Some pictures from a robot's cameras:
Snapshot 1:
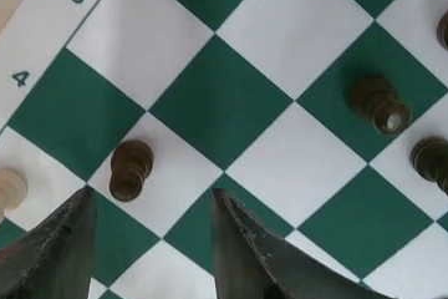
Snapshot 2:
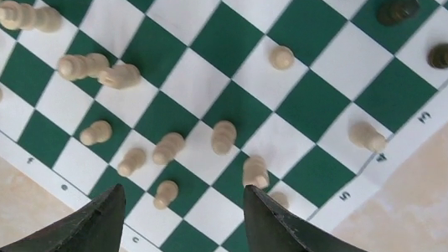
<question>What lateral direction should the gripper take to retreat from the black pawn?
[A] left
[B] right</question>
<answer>A</answer>
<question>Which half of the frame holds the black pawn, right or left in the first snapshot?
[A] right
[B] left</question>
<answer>B</answer>
